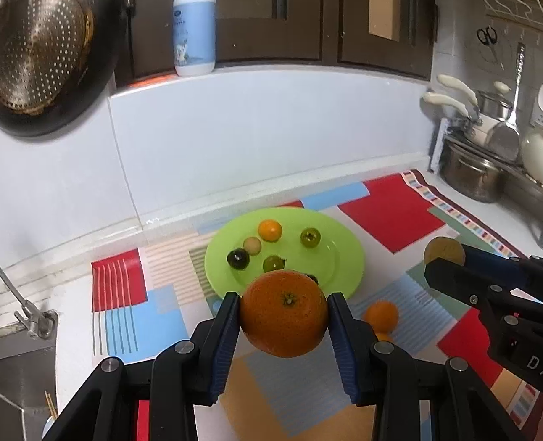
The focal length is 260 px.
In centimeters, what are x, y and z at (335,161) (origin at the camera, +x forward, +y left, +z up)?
(47.1, -11.9, 11.2)

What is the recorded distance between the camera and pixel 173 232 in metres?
0.376

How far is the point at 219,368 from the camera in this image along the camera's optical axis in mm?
73

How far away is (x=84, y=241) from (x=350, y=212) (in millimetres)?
447

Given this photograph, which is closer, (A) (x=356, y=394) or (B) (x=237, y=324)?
(A) (x=356, y=394)

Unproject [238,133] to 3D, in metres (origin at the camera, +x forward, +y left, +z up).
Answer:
(0.359, 0.048, 0.126)

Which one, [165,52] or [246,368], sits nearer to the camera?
[246,368]

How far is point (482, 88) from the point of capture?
51.5cm

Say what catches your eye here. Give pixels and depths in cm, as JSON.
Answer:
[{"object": "patchwork mat", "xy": [392, 217], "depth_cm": 43.1}, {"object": "small orange fruit", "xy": [270, 230], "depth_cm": 36.8}]

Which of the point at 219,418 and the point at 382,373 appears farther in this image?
the point at 219,418

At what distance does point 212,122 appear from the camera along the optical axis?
1.091 ft

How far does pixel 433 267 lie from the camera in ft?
0.394

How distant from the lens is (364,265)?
0.317m

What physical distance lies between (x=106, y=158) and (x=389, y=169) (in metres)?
0.542

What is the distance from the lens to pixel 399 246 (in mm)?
369

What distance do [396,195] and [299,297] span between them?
468mm

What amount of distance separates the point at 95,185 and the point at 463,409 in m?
0.401

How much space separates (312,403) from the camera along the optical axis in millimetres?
194
